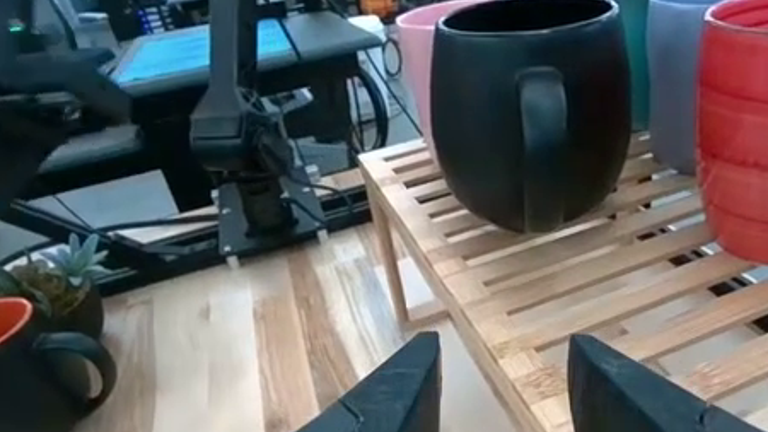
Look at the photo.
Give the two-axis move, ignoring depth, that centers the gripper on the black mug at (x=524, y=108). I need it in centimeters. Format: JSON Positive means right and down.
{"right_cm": 2.0, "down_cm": -3.4}

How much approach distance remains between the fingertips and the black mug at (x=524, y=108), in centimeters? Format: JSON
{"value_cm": 15.3}

